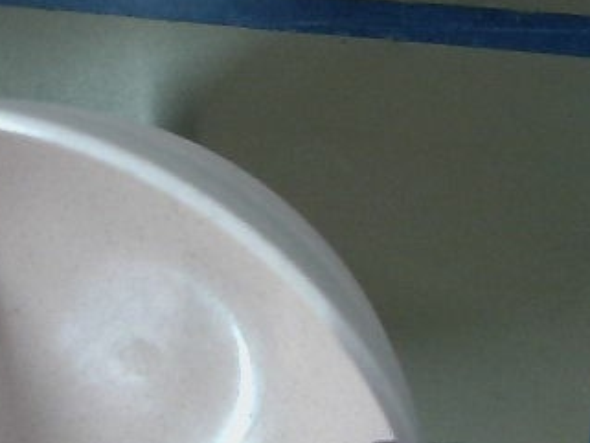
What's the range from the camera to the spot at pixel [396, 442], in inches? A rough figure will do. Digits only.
6
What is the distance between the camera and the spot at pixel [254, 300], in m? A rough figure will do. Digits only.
0.20
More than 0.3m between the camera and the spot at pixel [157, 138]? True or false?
false
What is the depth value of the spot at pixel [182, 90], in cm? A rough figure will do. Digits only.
23
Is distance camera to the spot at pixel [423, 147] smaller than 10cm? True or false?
false
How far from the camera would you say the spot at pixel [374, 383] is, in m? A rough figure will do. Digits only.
0.15
